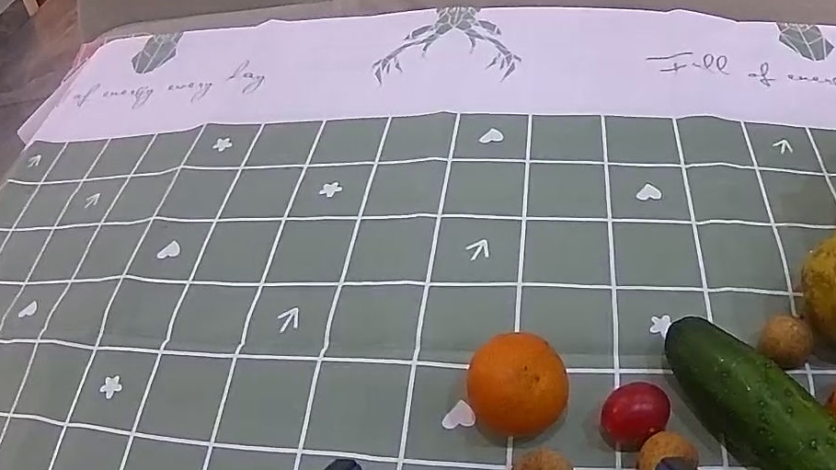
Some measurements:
(1) To slip past the cucumber without contact, should the gripper travel along the right or left part of the frame?
Solution: left
(2) Cutting the print down the middle and keeping only the right piece, would you still have most of the cucumber?
Solution: yes
